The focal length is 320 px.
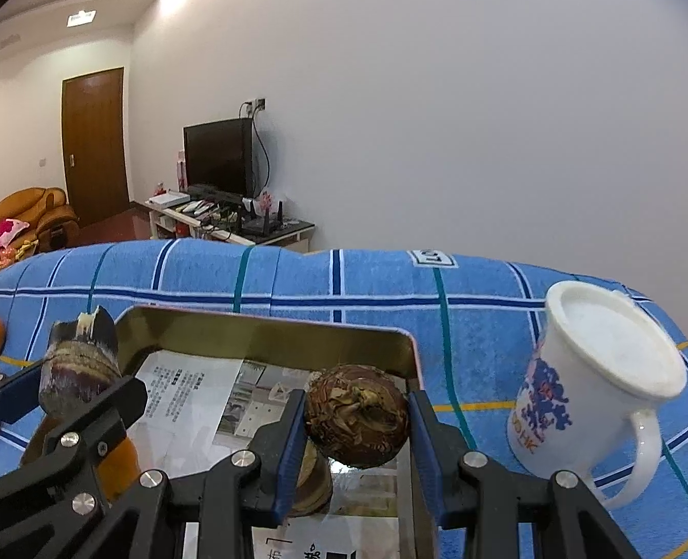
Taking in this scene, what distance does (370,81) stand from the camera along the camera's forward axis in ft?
3.656

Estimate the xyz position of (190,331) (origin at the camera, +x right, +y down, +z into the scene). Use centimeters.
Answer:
(-10.7, 3.4, 19.9)

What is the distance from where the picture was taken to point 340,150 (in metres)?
1.325

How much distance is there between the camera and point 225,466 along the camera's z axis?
6.7 centimetres

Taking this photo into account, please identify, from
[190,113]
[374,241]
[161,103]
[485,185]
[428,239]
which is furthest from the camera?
[161,103]

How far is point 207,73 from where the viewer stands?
1749mm

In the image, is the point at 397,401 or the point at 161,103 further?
the point at 161,103

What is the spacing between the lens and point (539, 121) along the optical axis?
0.783 meters

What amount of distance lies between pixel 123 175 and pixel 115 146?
44.6 centimetres

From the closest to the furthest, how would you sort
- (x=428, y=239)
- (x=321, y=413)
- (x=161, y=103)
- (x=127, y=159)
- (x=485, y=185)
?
(x=321, y=413) → (x=485, y=185) → (x=428, y=239) → (x=161, y=103) → (x=127, y=159)

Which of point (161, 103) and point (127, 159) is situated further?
point (127, 159)

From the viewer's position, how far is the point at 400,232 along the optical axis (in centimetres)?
127.1

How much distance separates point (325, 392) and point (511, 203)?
106.8 centimetres

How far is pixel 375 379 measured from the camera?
107mm

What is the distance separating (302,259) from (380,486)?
176mm

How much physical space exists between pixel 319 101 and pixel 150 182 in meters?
2.630

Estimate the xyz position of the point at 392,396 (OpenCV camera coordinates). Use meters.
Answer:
(0.017, 0.040, 0.103)

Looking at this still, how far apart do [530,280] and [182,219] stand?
6.048 ft

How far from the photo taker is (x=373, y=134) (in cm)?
119.8

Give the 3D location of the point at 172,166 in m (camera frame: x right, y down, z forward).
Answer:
(-1.561, -1.078, 2.451)

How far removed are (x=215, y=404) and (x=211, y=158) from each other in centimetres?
189.3

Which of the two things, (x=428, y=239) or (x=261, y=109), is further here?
(x=261, y=109)

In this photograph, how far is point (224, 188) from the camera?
172.0cm
